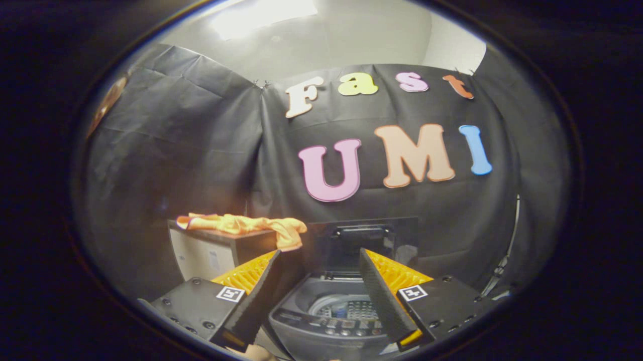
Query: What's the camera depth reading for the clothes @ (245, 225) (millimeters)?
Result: 305
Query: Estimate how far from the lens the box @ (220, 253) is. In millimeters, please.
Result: 245
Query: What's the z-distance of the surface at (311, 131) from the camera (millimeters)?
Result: 766
